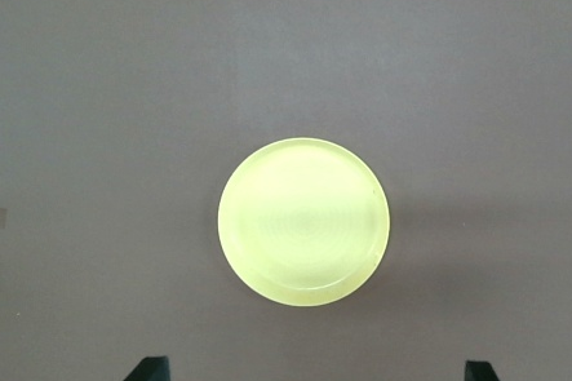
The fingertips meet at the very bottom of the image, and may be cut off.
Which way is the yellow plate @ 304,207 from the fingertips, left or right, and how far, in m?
Compared with the fingertips, the yellow plate @ 304,207 sits off to the side by 0.041 m left.
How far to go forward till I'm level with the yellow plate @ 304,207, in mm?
The approach-axis offset between the TCP and the yellow plate @ 304,207 is 393 mm.
